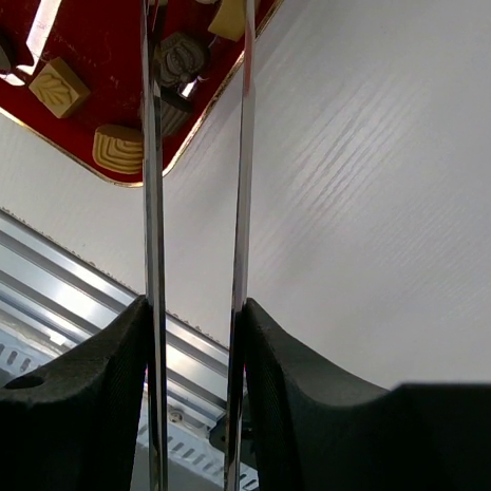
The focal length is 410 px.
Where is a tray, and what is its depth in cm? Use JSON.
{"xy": [94, 36], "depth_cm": 20.5}
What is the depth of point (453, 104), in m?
0.201
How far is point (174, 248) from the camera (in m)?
0.259
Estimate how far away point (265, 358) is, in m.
0.090
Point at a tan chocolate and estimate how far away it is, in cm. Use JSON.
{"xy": [57, 87], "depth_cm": 20.3}
